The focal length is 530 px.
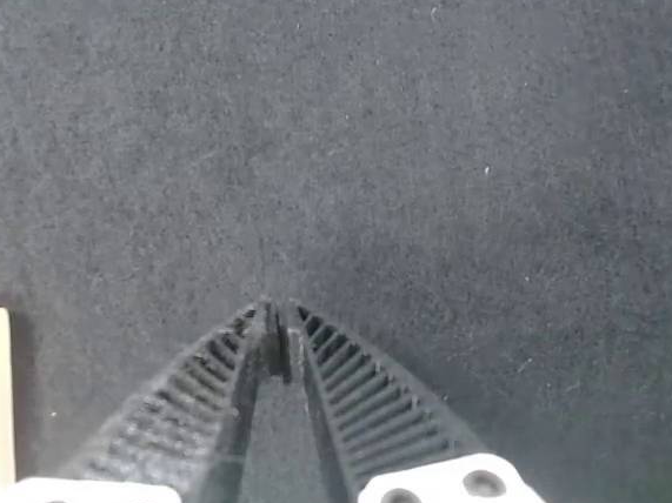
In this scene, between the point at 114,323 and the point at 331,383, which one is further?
the point at 114,323

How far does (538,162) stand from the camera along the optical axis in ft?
0.479

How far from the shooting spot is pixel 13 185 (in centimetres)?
14.6

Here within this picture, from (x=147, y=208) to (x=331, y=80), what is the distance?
2.44 inches

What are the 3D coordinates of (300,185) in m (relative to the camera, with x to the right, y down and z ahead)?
(-0.010, -0.018, 0.146)

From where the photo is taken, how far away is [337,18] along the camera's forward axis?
15.0cm

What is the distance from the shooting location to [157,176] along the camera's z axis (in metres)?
0.146

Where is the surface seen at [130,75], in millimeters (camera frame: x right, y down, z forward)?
(-58, -49, 149)

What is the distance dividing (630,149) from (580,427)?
74 millimetres

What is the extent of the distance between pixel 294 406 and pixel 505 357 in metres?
0.056

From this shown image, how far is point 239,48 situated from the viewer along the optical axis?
149 millimetres

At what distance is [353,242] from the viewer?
144 millimetres

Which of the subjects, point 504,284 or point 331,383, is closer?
point 331,383

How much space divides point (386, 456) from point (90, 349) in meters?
0.095

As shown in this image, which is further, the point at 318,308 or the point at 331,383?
the point at 318,308

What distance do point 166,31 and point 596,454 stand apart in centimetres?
16.2

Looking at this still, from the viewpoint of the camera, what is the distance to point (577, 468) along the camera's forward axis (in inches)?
5.46

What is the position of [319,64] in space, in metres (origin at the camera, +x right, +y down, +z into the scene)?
(-0.005, -0.052, 0.149)

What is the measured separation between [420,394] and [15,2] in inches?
6.08

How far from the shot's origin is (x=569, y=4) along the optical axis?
150 millimetres

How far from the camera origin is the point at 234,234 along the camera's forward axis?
0.475 ft
